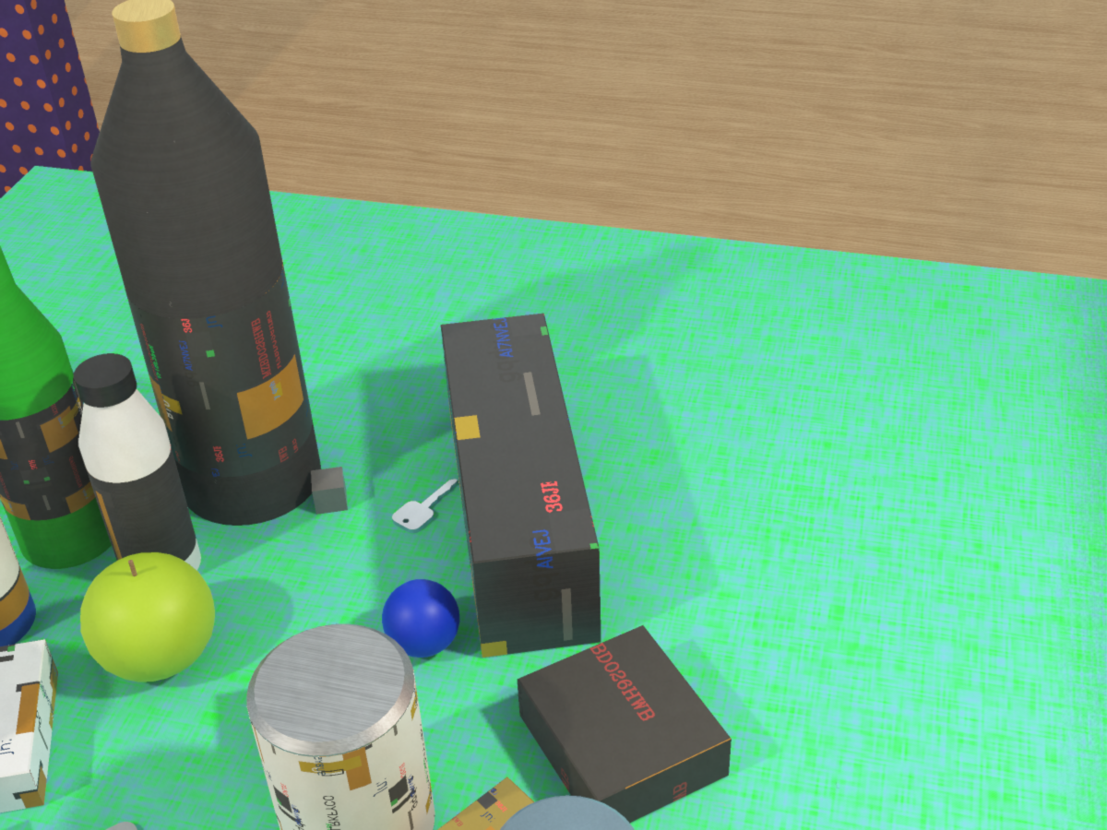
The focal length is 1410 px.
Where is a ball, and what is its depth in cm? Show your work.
Pixel: (421, 617)
Edge pixels: (394, 590), (450, 643)
Size in pixels = sqrt((450 - 394)^2 + (643 - 590)^2) = 77 px
Actual size ≈ 4.1 cm
Distance from the camera = focal length * actual size / size in pixels = 1410 * 4.1 / 77 = 75.1 cm
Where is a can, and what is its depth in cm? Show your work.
Pixel: (341, 732)
Edge pixels: (257, 745), (421, 721)
Size in pixels = sqrt((421 - 257)^2 + (745 - 721)^2) = 166 px
Actual size ≈ 7.2 cm
Distance from the camera = focal length * actual size / size in pixels = 1410 * 7.2 / 166 = 61.2 cm
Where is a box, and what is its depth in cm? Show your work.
Pixel: (520, 489)
Edge pixels: (461, 491), (581, 475)
Size in pixels = sqrt((581 - 461)^2 + (491 - 475)^2) = 121 px
Actual size ≈ 6.6 cm
Distance from the camera = focal length * actual size / size in pixels = 1410 * 6.6 / 121 = 76.9 cm
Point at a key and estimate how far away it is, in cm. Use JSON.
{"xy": [419, 512], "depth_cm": 85.6}
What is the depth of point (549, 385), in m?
0.832
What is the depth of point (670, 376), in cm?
95.5
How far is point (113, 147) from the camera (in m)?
0.712
